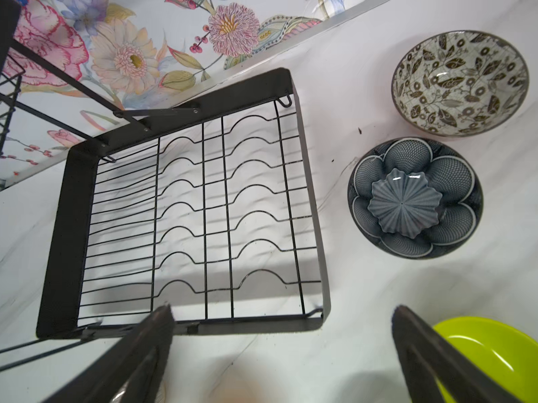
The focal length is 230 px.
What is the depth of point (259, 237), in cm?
31.6
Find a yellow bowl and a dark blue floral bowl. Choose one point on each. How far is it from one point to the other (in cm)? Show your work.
Yellow bowl: pixel (501, 350), depth ≈ 20.4 cm
Dark blue floral bowl: pixel (414, 186), depth ≈ 25.8 cm
Difference in the image plane ≈ 14.7 cm
Depth difference = 25.8 - 20.4 = 5.4 cm
Distance = √(difference in the image plane² + depth difference²) = √(14.7² + 5.4²) = 15.7 cm
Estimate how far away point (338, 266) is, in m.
0.278
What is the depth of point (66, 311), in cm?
34.5
